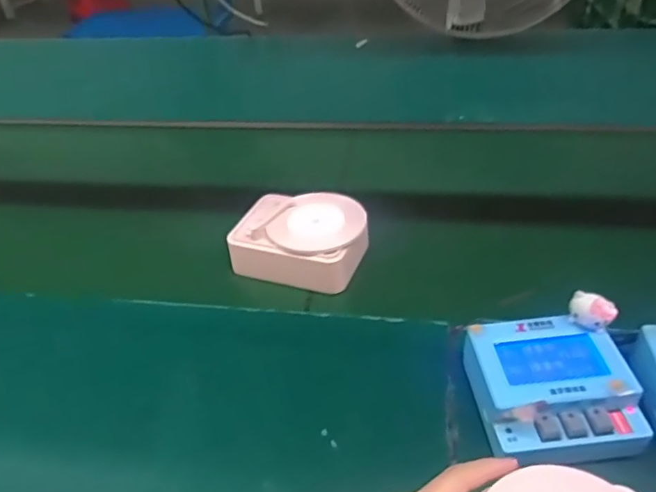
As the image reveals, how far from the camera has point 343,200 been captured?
59.5 cm

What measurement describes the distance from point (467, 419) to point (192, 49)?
1.241 m

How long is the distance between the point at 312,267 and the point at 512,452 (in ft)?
0.832

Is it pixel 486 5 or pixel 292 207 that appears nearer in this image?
pixel 292 207

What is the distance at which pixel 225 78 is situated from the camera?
1.387 metres

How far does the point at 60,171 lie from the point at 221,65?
0.471 metres

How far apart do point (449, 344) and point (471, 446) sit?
3.92 inches

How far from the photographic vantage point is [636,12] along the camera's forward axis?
4.376 feet

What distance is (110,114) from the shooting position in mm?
1531

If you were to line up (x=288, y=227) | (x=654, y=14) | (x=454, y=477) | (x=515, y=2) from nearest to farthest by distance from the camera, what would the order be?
1. (x=454, y=477)
2. (x=288, y=227)
3. (x=515, y=2)
4. (x=654, y=14)

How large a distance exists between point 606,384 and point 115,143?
1.285m

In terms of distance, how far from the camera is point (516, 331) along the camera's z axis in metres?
0.422

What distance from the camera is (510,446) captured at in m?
0.366

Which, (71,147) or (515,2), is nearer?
(515,2)

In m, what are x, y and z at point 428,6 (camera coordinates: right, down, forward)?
(0.208, -0.492, 1.144)

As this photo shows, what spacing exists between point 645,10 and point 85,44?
1.391 m

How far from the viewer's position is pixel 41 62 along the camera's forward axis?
5.035 ft

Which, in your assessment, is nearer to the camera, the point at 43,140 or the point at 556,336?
the point at 556,336

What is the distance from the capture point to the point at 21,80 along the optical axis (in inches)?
61.48

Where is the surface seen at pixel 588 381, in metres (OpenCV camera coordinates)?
(0.179, 0.093, 0.378)

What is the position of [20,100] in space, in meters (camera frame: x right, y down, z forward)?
(-0.864, -0.408, 1.580)

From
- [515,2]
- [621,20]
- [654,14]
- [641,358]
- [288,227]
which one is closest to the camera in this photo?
[641,358]

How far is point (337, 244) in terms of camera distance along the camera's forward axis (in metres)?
0.541
